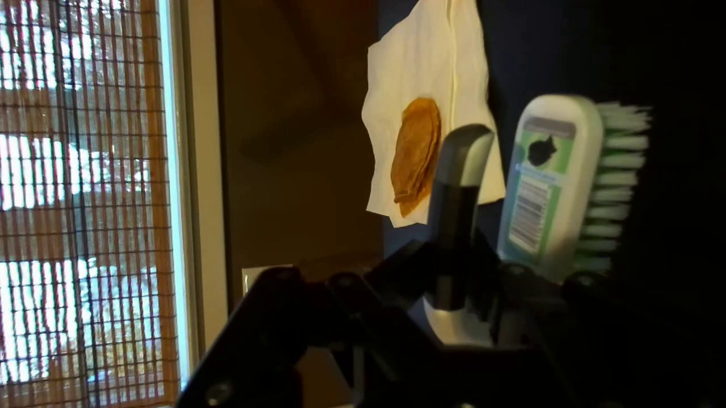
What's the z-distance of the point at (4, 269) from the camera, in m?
0.85
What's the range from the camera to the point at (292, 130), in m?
0.96
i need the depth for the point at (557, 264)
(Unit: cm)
15
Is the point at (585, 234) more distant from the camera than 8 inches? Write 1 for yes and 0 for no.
0
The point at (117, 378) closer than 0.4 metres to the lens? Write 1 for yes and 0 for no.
0
